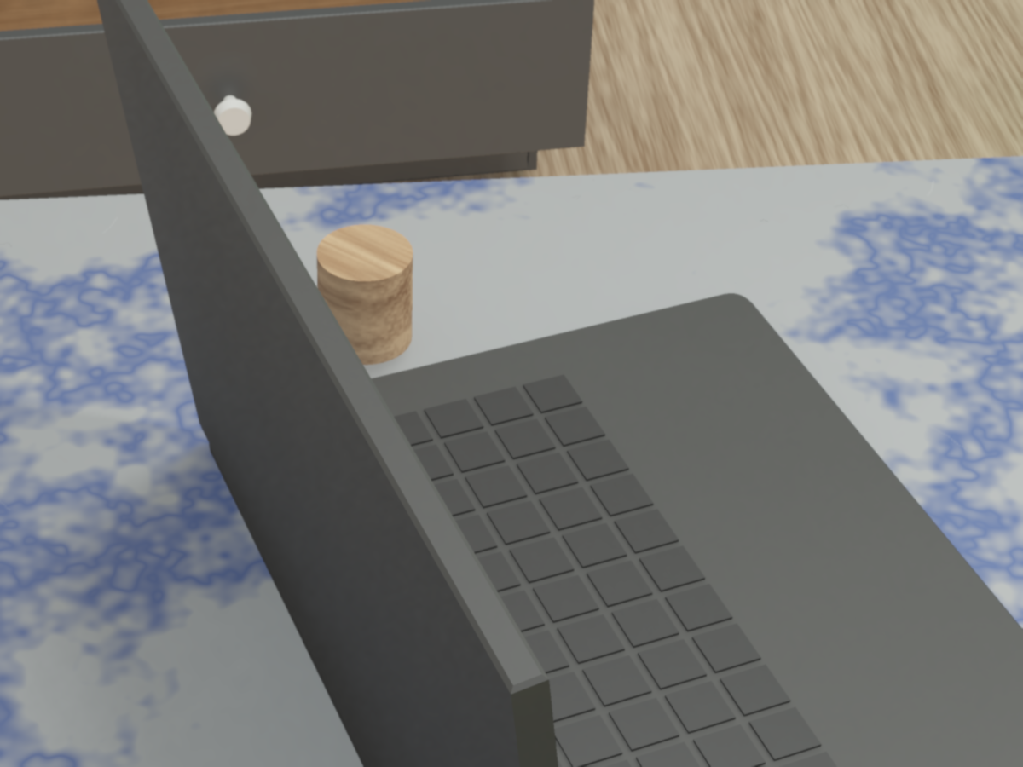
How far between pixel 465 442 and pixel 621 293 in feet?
0.398

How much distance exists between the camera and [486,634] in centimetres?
42.7

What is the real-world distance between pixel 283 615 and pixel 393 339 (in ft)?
0.449

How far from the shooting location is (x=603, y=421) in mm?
770

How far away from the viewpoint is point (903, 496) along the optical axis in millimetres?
745

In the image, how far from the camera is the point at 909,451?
782mm

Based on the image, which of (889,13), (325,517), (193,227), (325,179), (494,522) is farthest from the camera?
(889,13)

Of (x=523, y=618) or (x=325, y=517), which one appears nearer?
(x=325, y=517)

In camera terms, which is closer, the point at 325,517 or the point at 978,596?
the point at 325,517

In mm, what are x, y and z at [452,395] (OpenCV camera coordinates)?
(-21, 4, 777)

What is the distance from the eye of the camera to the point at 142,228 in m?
0.869

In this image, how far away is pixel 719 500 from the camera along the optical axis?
740 mm

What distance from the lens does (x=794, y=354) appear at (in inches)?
31.61

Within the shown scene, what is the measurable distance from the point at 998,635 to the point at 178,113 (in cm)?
31.1

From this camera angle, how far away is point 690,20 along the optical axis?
2207 millimetres

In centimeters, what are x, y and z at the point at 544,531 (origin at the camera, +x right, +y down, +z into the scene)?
(1.1, 4.9, 72.4)

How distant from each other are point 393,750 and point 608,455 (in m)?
0.194
